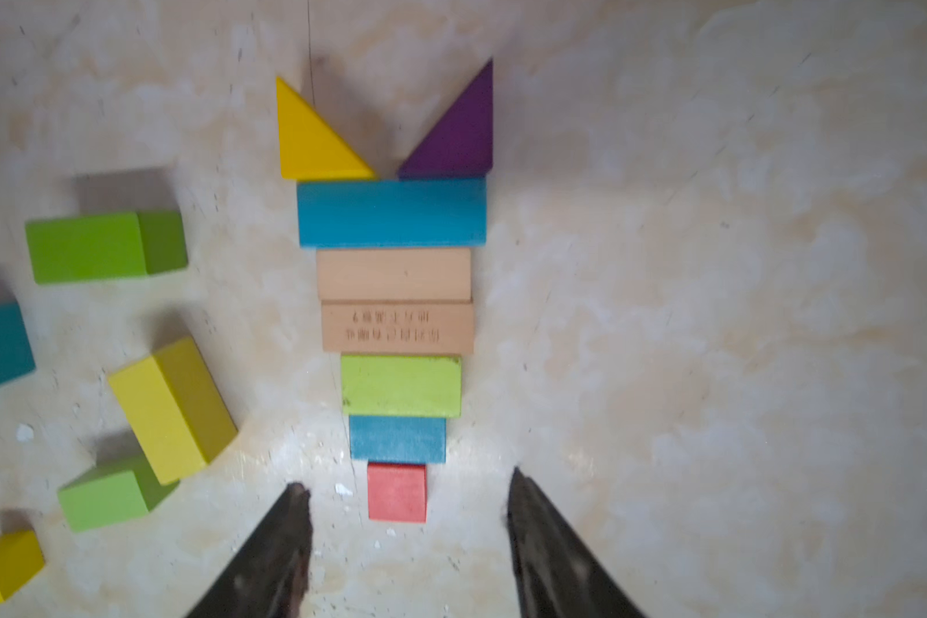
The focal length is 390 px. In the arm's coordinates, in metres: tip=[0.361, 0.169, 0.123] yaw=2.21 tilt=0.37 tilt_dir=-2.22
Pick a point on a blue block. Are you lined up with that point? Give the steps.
Blue block: at (370, 212)
Spot straight below the gripper: (433, 371)
Offset right in the picture: about -0.031 m
Offset up in the picture: about 0.071 m
Picture right, in the arm's axes = (cos(yaw), sin(yaw)) = (cos(2.21), sin(2.21)) = (-0.597, 0.803)
Picture up, in the arm's axes = (-sin(yaw), cos(yaw)) = (-0.803, -0.597)
Move = offset right * picture right + offset up * picture up = -0.031 * (-0.597, 0.803) + 0.071 * (-0.803, -0.597) = (-0.039, -0.067) m
New position = tip + move = (0.361, 0.169) + (-0.039, -0.067) = (0.322, 0.102) m
Length of the move = sqrt((-0.039)^2 + (-0.067)^2) = 0.078 m
Lined up (within 0.02 m)? 0.078 >= 0.02, so no
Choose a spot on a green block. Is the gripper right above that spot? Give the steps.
Green block: at (389, 386)
Spot straight below the gripper: (433, 371)
Offset right in the picture: about -0.021 m
Offset up in the picture: about -0.008 m
Picture right, in the arm's axes = (cos(yaw), sin(yaw)) = (cos(2.21), sin(2.21)) = (-0.597, 0.803)
Picture up, in the arm's axes = (-sin(yaw), cos(yaw)) = (-0.803, -0.597)
Move = offset right * picture right + offset up * picture up = -0.021 * (-0.597, 0.803) + (-0.008) * (-0.803, -0.597) = (0.019, -0.012) m
New position = tip + move = (0.361, 0.169) + (0.019, -0.012) = (0.380, 0.157) m
Length of the move = sqrt(0.019^2 + (-0.012)^2) = 0.022 m
Lined up (within 0.02 m)? 0.022 >= 0.02, so no
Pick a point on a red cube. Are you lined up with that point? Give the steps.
Red cube: at (397, 482)
Spot straight below the gripper: (433, 371)
Offset right in the picture: about -0.018 m
Offset up in the picture: about -0.056 m
Picture right, in the arm's axes = (cos(yaw), sin(yaw)) = (cos(2.21), sin(2.21)) = (-0.597, 0.803)
Picture up, in the arm's axes = (-sin(yaw), cos(yaw)) = (-0.803, -0.597)
Move = offset right * picture right + offset up * picture up = -0.018 * (-0.597, 0.803) + (-0.056) * (-0.803, -0.597) = (0.056, 0.019) m
New position = tip + move = (0.361, 0.169) + (0.056, 0.019) = (0.417, 0.188) m
Length of the move = sqrt(0.056^2 + 0.019^2) = 0.059 m
Lined up (within 0.02 m)? 0.059 >= 0.02, so no
